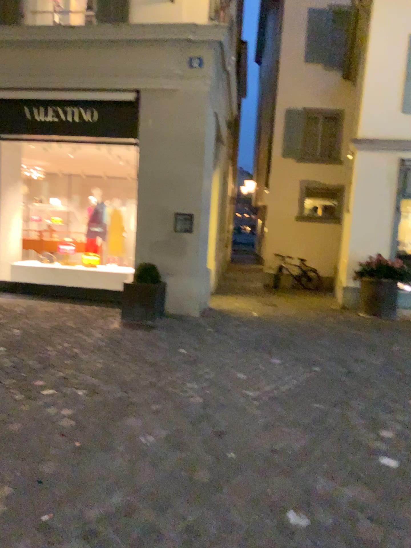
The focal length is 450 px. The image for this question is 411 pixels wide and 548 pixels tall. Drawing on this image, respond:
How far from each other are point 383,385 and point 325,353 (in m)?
0.94

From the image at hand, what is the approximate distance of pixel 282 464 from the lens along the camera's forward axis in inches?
96.0

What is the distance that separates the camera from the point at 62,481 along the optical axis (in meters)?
2.18

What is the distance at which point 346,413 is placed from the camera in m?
3.18

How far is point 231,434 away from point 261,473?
1.38 feet

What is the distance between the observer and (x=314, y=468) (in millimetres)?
2416

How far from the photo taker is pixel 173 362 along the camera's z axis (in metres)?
4.10

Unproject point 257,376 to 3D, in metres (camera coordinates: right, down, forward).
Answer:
(0.45, 0.93, 3.84)

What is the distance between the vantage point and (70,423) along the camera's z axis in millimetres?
2779

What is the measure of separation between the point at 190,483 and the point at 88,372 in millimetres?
1732

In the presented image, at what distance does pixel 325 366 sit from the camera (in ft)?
14.1

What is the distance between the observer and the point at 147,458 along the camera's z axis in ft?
7.98

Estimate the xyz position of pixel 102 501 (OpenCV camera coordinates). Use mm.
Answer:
(-465, 1063, 2051)

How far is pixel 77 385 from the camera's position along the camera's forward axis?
3398mm

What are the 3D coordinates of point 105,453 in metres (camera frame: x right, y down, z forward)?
(-0.55, 1.01, 2.45)
